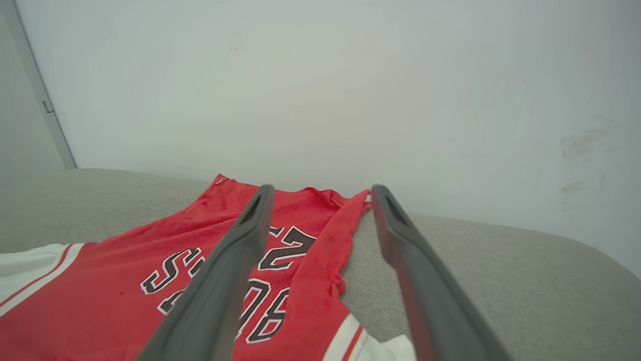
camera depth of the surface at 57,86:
680 millimetres
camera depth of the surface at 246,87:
566 millimetres
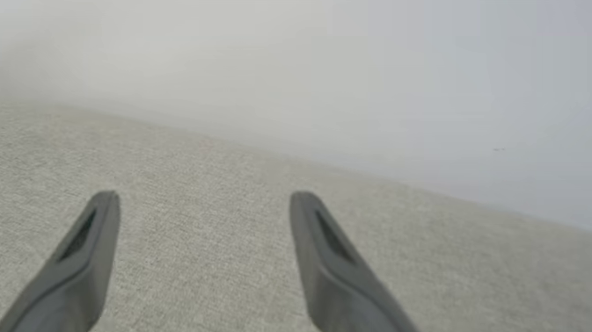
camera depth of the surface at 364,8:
471 millimetres
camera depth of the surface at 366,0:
467 millimetres
